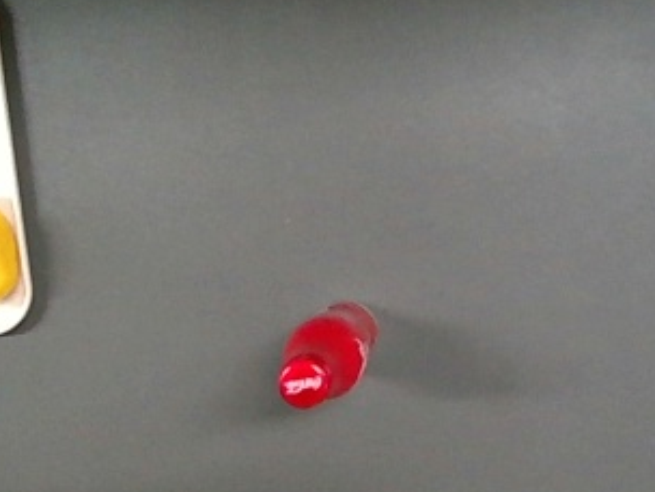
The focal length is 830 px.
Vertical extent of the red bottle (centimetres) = 19.0
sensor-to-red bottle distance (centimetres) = 47.2
